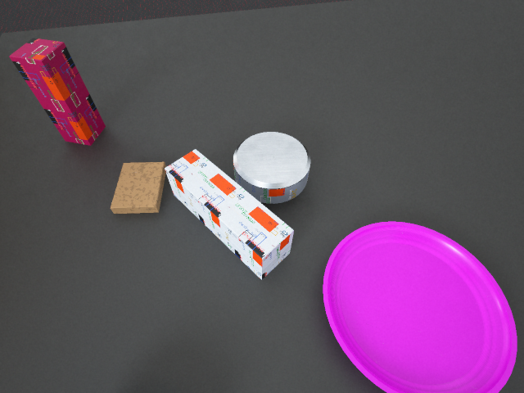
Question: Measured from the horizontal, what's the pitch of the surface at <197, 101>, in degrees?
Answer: 0 degrees

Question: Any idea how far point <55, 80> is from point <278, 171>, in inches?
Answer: 9.8 inches

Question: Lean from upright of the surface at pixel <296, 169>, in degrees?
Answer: 90 degrees

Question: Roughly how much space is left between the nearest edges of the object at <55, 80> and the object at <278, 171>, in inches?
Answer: 7.4 inches

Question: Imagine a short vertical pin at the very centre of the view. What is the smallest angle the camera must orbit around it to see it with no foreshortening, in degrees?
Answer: 53 degrees

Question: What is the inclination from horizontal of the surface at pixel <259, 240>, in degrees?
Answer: 0 degrees

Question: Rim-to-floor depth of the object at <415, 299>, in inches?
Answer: 0.5 inches

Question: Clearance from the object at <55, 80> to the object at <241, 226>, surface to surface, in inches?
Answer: 5.5 inches

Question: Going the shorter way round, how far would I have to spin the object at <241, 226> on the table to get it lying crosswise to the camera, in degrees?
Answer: 45 degrees

